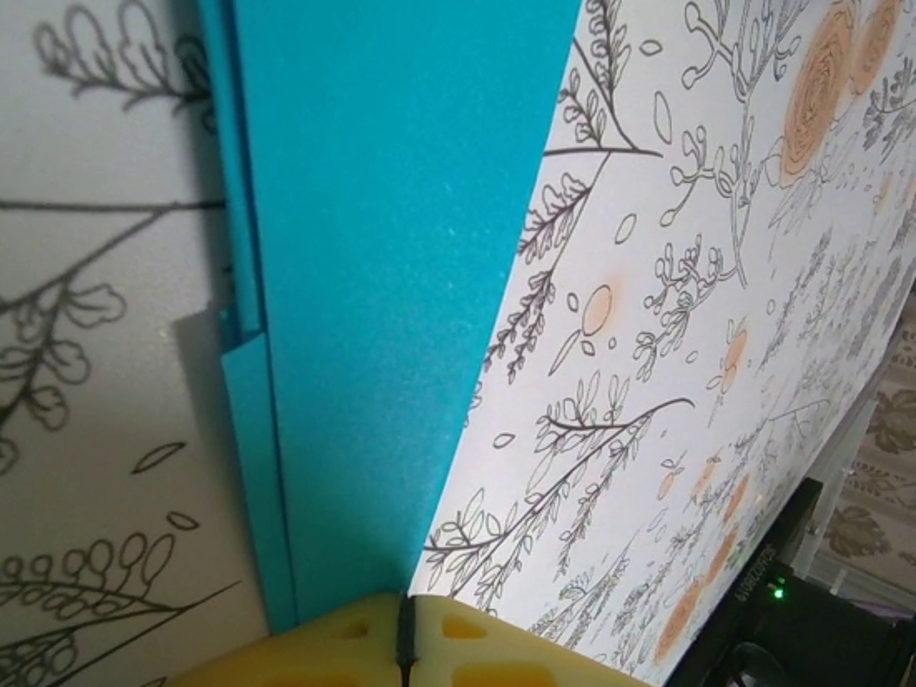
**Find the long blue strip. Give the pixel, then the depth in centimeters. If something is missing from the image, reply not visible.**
(384,240), 6 centimeters

